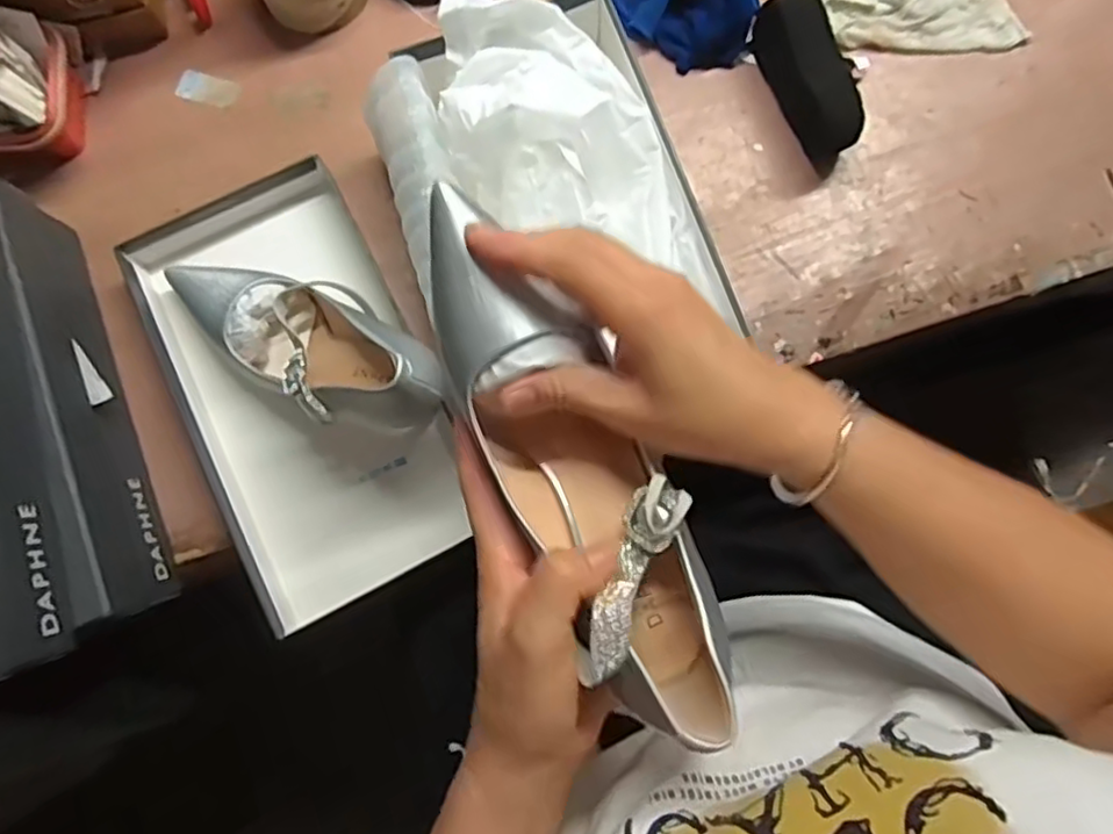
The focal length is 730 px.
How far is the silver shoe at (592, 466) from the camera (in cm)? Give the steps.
Edges: (442, 183), (711, 750)
Real size across the line of sight ≈ 27.0 cm
Apparent size = √((711 − 442)² + (750 − 183)²) = 628 px
Distance from the camera = focal length × real size / apparent size = 730 × 27.0 / 628 = 31.4 cm
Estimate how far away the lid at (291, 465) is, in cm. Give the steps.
Edges: (222, 199), (382, 587)
Real size across the line of sight ≈ 30.4 cm
Apparent size = √((382 − 222)² + (587 − 199)²) = 420 px
Distance from the camera = focal length × real size / apparent size = 730 × 30.4 / 420 = 52.8 cm
